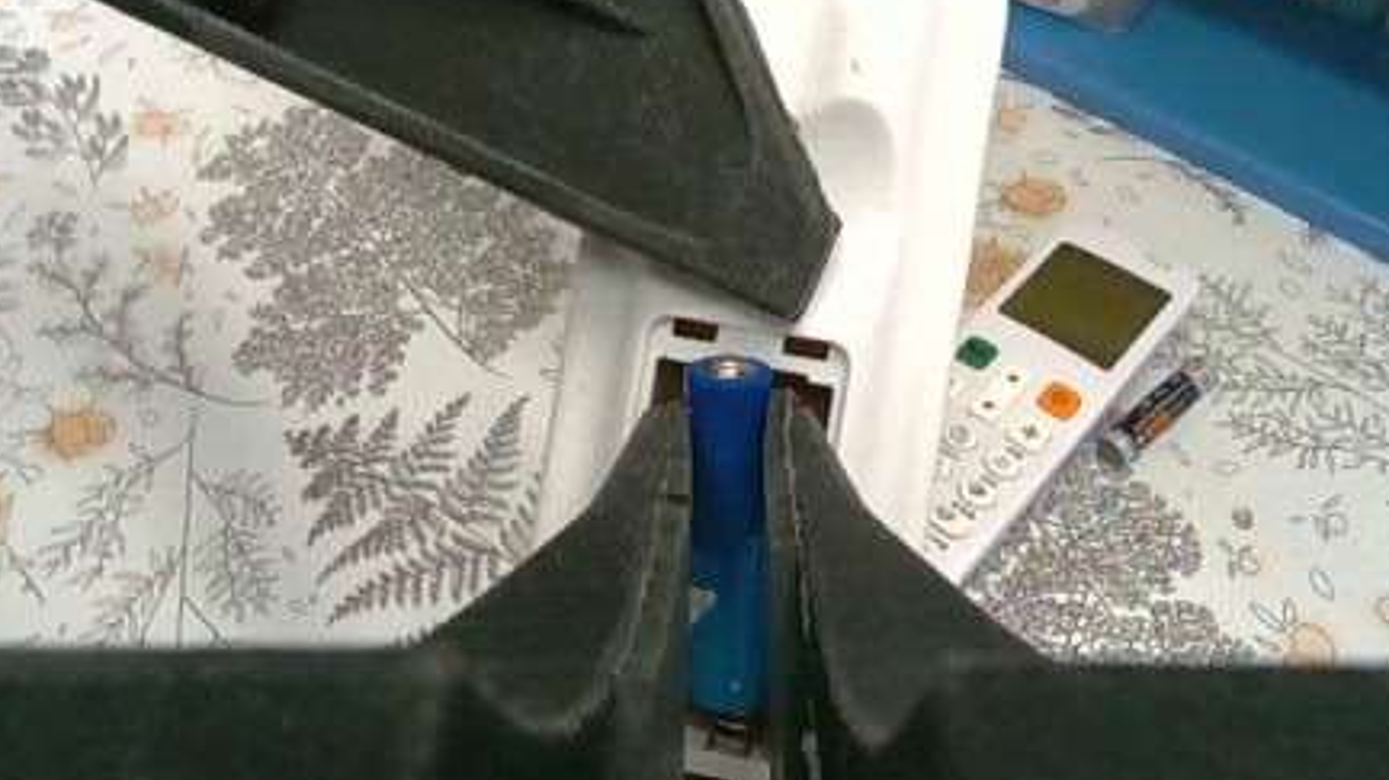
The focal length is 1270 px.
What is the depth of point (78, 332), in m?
0.396
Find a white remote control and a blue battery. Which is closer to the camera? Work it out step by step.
White remote control: pixel (1047, 357), depth ≈ 34.3 cm
Blue battery: pixel (726, 383), depth ≈ 13.9 cm
Comparison: 13.9 < 34.3
Closer: blue battery
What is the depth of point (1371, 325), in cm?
37.2
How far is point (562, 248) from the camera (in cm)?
40.9
